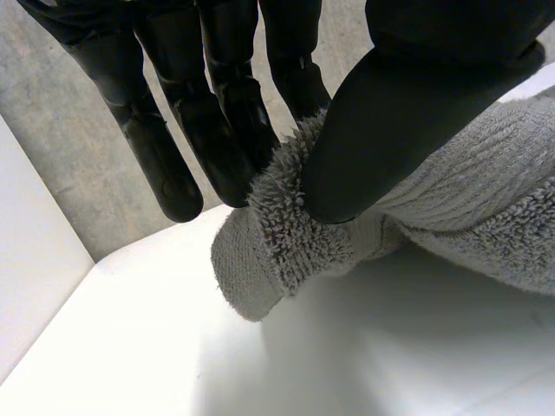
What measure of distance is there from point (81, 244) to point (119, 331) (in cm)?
34.7

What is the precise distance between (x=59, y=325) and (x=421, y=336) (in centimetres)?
42.1

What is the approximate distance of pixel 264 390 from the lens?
191 mm

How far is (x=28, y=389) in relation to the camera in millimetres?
302

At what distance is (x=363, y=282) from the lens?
0.249m

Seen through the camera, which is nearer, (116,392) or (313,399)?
(313,399)

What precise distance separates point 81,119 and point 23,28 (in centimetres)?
15.0

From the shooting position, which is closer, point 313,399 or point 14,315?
point 313,399

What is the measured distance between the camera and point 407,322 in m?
0.198

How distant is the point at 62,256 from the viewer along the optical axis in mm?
540

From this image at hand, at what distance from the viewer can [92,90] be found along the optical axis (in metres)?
0.564

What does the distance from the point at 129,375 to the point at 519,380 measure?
248mm

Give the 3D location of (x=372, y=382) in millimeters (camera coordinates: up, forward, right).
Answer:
(-86, 170, 47)

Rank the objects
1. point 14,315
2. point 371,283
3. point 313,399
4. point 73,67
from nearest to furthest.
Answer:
point 313,399
point 371,283
point 14,315
point 73,67

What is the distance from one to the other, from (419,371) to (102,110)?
1.984ft

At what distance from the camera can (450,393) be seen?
0.150 m

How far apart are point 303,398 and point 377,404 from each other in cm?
3.9

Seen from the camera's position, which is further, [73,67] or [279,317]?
[73,67]

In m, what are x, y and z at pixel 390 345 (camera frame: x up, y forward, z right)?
(-0.074, 0.187, 0.062)

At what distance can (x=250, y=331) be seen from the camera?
248 mm

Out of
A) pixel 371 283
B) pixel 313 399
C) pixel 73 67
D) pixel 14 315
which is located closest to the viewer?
pixel 313 399

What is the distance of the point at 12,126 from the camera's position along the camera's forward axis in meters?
0.558

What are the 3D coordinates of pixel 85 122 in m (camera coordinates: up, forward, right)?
(0.151, 0.576, -0.329)
